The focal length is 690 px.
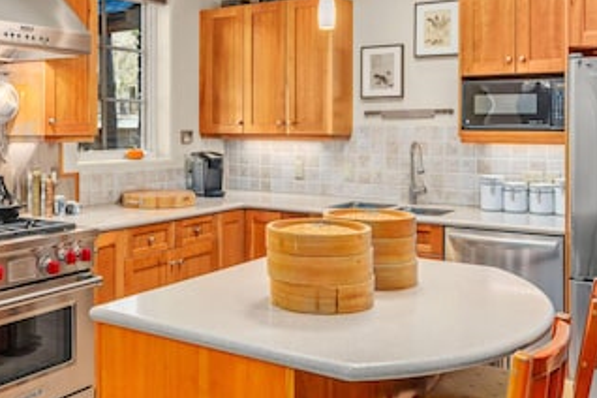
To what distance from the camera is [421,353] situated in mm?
1525

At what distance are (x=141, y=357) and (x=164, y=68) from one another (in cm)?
347

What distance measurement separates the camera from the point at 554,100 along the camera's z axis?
390cm

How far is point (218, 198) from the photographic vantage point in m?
4.86

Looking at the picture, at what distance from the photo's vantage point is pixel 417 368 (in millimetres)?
1485

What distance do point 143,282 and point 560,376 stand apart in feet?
8.70

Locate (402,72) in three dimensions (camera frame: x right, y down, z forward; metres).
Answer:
(0.70, -0.86, 4.71)

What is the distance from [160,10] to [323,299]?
366 cm

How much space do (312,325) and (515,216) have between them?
261 cm

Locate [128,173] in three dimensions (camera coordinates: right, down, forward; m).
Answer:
(-1.15, -0.17, 4.57)

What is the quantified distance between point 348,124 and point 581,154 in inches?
68.3

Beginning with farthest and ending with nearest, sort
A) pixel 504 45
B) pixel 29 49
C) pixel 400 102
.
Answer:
pixel 400 102 → pixel 504 45 → pixel 29 49

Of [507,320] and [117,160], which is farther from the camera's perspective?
[117,160]

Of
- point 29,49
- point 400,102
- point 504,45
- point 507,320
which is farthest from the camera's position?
point 400,102

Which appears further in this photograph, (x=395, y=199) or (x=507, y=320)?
(x=395, y=199)

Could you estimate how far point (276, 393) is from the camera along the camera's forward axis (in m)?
1.58

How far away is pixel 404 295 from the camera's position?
6.60 ft

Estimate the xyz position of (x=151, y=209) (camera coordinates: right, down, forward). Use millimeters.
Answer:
(-913, 61, 4222)

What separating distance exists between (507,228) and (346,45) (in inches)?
69.6

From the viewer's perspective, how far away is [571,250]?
3553 millimetres

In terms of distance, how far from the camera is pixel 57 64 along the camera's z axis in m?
3.71

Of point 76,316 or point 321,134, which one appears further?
point 321,134

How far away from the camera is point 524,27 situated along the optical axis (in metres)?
3.93
